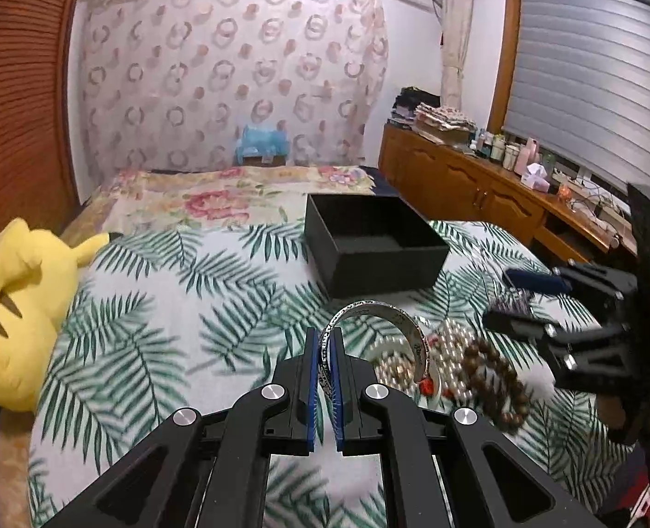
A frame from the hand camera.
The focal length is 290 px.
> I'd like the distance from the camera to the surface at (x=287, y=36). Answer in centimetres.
Roughly 151.5 cm.
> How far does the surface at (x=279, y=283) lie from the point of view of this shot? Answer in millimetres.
Looks like 288 mm.
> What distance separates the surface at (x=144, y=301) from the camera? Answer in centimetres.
About 23.7 cm.
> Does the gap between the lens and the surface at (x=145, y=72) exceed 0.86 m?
Yes
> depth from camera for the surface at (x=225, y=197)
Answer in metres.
Approximately 1.107 m.
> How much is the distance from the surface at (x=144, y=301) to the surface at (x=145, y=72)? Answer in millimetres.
Straight line: 2010 mm.
